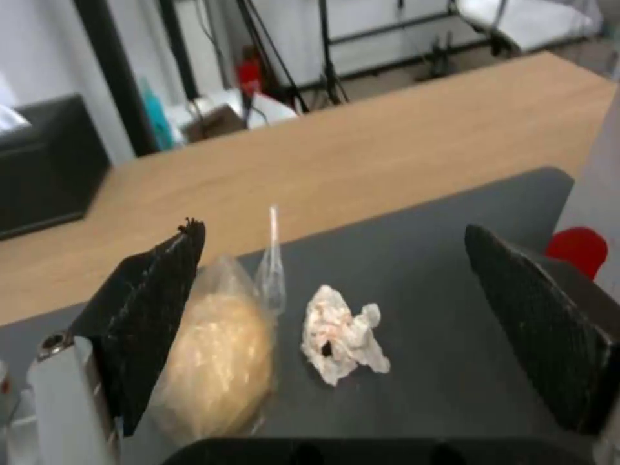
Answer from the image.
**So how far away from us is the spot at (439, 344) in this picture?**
24.9 centimetres

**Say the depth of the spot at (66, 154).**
41.9 centimetres

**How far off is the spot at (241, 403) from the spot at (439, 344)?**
15.5 centimetres

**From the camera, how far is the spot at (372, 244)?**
32.0 centimetres

